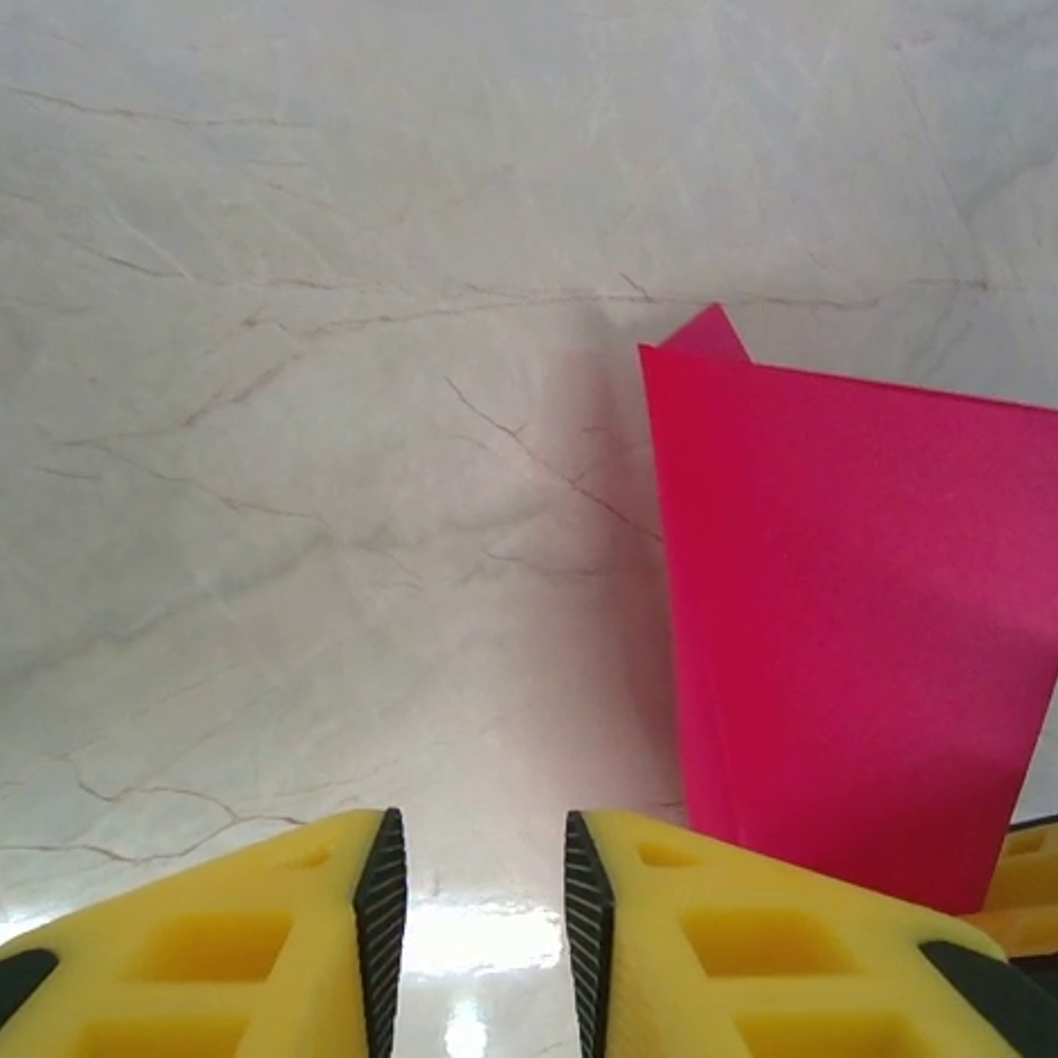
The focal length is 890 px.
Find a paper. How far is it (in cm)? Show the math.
Pixel: (881, 546)
Edges: (667, 555), (1056, 674)
Size in pixels = √((1056 - 667)² + (674 - 555)²) = 407 px
Physical size ≈ 6.6 cm
Distance = focal length · physical size / size in pixels = 890 · 6.6 / 407 = 14.4 cm
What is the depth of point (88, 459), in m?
0.132
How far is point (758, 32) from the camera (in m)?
0.182
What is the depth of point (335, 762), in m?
0.147
